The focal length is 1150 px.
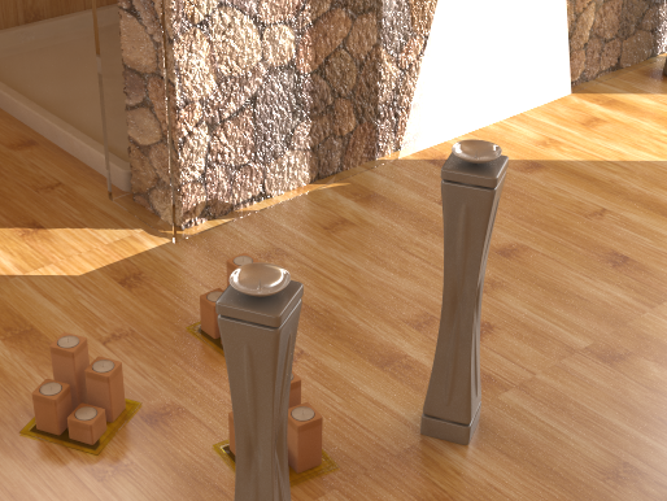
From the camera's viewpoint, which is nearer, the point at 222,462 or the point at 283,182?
the point at 222,462

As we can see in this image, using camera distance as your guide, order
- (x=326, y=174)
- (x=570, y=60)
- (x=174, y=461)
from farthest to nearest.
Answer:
(x=570, y=60) > (x=326, y=174) > (x=174, y=461)

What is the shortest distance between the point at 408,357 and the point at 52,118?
1.18 metres

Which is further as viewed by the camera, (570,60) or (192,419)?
(570,60)

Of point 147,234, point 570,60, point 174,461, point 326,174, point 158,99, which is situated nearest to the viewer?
point 174,461

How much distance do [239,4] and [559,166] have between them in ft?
2.88

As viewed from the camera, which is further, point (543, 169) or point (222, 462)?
point (543, 169)

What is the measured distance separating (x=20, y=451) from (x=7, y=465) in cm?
4

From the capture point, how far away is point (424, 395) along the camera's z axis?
189cm

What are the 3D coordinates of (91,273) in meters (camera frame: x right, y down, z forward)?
(-0.47, 0.04, 2.19)

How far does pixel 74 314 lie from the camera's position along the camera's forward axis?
2.07 metres

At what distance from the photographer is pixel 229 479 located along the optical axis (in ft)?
5.56

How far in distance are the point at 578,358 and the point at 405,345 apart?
0.96 feet

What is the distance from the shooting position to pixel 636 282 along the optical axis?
2211 mm

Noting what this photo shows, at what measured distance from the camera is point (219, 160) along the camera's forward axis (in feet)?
7.53

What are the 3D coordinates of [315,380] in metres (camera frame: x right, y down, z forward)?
(-0.03, 0.22, 1.91)

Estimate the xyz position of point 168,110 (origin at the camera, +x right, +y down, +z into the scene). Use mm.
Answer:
(-312, -263, 2159)

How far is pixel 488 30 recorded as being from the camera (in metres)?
2.70

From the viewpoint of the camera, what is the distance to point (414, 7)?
250 centimetres

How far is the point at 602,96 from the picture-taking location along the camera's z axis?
301cm

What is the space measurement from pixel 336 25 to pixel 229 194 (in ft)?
1.34

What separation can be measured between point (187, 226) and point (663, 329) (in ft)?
3.05

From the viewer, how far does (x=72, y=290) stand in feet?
7.01
